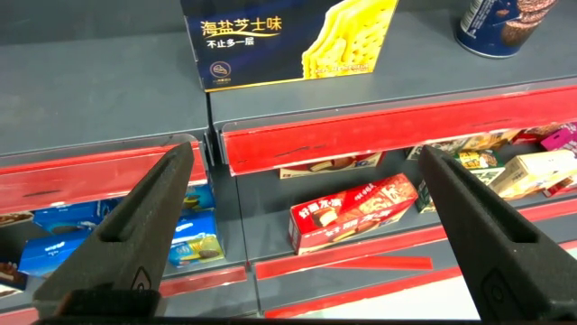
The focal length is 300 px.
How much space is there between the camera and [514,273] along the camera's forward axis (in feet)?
0.226

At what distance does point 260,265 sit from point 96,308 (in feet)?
1.671

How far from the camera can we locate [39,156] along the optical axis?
0.196 m

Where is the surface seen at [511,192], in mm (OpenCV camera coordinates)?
(444, 63, 572)

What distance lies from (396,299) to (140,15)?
35.91 inches

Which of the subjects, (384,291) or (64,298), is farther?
(384,291)

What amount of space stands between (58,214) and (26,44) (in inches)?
11.76

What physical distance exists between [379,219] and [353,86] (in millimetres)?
348

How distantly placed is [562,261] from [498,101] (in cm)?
23.2

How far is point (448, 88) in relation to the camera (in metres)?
0.247

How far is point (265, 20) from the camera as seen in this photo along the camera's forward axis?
19.4 centimetres

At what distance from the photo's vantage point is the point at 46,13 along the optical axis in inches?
11.10

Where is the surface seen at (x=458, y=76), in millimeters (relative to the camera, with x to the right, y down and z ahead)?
(151, -75, 256)

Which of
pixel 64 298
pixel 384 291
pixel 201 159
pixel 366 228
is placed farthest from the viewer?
pixel 384 291

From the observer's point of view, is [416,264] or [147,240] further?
[416,264]

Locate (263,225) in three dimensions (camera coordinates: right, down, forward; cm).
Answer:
(-4.4, 12.5, 57.1)

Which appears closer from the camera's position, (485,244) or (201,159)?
(485,244)

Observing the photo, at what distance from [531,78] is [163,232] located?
31.8 centimetres

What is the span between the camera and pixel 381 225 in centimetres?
56.4

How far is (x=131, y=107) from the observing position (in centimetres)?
22.2

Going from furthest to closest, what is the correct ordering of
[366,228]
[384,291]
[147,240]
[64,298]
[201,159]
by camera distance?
[384,291] > [366,228] > [201,159] > [147,240] > [64,298]

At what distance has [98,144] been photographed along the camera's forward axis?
20.2 cm

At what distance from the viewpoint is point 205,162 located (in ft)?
0.744
